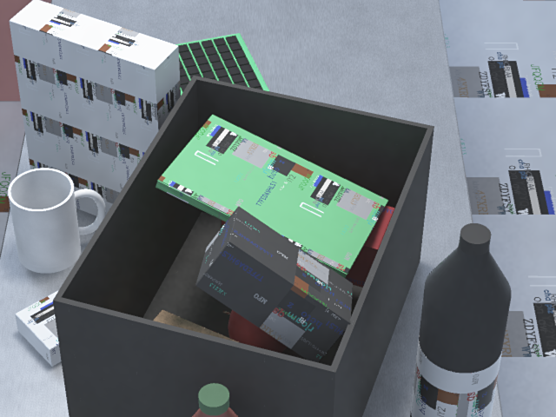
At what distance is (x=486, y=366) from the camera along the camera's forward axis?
4.822 ft

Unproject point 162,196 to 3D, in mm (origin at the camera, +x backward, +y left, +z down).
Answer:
(-1700, 137, -14)

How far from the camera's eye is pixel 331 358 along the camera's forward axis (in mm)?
1684

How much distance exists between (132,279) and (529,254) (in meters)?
1.424

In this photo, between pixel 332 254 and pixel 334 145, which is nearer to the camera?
pixel 332 254

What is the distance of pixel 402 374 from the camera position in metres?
1.670

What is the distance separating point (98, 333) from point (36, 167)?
18.24 inches

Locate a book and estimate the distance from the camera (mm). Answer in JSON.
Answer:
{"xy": [274, 192], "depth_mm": 1606}

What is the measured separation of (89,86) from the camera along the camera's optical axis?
1718 mm

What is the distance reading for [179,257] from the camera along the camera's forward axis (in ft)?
5.931

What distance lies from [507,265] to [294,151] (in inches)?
48.54

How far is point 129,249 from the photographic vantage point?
63.94 inches

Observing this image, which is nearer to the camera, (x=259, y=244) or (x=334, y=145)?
(x=259, y=244)

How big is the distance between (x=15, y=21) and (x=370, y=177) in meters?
0.468

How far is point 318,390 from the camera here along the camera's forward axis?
1407 millimetres

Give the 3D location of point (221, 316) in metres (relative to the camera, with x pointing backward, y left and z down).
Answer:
(-1.732, 0.068, 0.131)

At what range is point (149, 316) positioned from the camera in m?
1.731

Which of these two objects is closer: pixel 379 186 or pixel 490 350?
pixel 490 350
